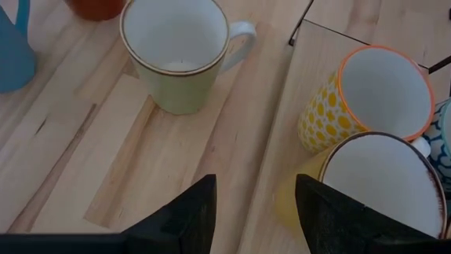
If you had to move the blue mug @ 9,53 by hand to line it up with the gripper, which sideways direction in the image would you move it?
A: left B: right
B: right
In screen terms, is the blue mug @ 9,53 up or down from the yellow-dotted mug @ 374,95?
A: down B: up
B: up
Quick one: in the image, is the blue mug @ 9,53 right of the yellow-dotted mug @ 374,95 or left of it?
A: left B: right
A: left
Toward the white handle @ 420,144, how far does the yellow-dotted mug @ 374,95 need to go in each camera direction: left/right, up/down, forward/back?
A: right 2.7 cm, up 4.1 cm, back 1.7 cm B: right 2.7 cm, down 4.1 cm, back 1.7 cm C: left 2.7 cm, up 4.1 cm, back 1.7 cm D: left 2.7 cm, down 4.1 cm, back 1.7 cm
B: right 2.7 cm, down 4.1 cm, back 1.7 cm
